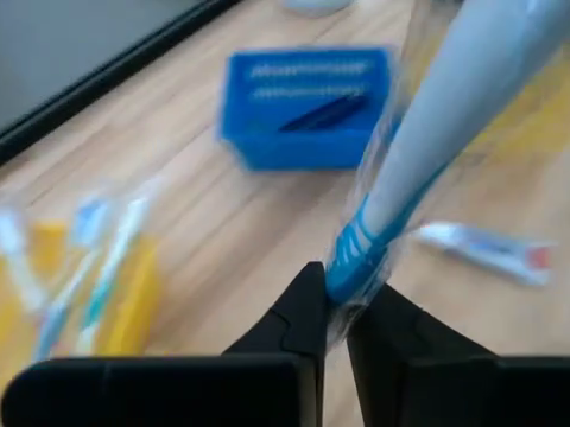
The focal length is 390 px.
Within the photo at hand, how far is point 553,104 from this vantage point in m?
0.39

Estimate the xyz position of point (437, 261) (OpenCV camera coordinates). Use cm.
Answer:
(12.4, 3.9, 30.6)

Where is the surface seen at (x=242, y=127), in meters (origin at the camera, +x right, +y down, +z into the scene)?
(-0.040, -0.082, 0.369)

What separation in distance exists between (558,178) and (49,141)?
19.59 inches

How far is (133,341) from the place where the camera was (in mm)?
258

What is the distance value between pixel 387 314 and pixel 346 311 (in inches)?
0.67

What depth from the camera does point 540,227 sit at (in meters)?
0.32

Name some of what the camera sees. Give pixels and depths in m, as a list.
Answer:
- slim light-blue toothbrush (438, 131): 0.057 m

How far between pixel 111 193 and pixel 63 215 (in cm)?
4.4

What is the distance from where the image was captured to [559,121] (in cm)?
37.6

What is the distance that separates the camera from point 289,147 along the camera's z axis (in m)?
0.32

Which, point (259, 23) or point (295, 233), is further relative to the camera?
point (259, 23)

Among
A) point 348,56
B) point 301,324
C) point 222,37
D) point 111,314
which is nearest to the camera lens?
point 301,324

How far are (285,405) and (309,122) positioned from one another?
1.188 feet

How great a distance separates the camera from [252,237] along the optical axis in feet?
1.08

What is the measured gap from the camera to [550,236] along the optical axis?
31.1cm

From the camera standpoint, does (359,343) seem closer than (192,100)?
Yes

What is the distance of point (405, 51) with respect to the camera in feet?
1.39
